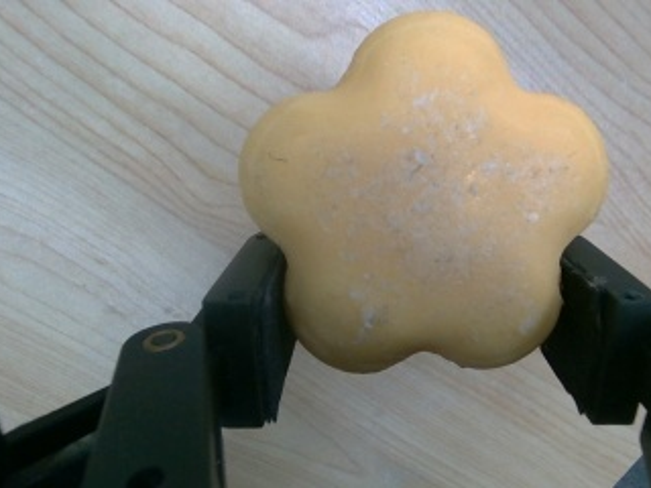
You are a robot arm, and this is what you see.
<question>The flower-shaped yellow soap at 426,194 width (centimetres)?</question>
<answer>Maybe 6.1 centimetres.</answer>
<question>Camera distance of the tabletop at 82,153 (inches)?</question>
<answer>It's about 5.5 inches away.</answer>
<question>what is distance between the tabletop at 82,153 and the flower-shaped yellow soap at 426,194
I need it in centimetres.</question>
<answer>It's about 12.7 centimetres.</answer>
